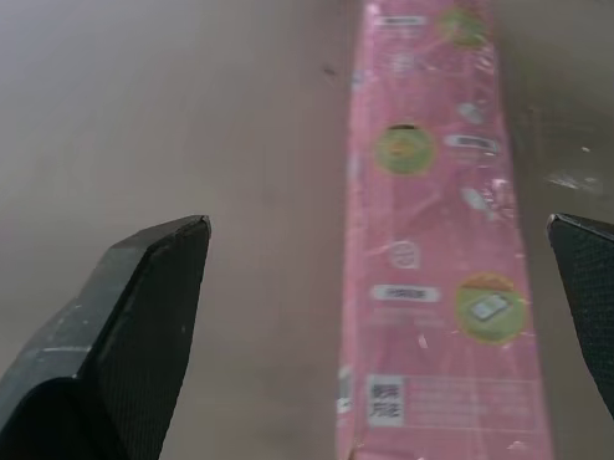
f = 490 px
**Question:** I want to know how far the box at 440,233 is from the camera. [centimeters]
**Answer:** About 16.8 cm

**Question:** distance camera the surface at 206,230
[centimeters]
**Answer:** About 10.1 cm

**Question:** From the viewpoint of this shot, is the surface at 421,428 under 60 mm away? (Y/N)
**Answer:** N

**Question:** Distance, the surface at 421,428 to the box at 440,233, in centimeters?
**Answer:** About 6.3 cm

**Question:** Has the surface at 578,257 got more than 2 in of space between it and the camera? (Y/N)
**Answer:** Y

